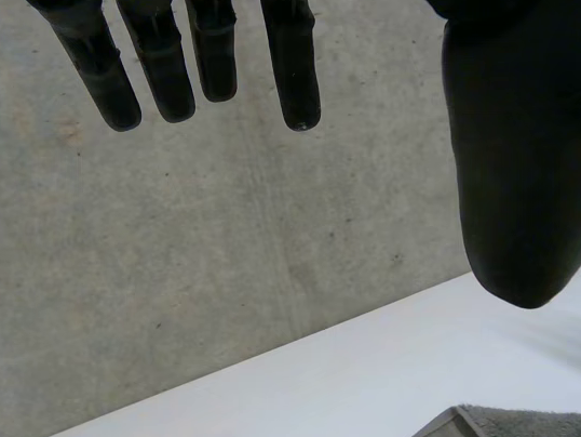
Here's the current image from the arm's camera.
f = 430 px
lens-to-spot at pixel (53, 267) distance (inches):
23.4
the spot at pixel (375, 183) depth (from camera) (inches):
29.4
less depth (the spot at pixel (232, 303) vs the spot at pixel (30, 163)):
spot at pixel (30, 163)
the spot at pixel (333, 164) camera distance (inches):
28.3
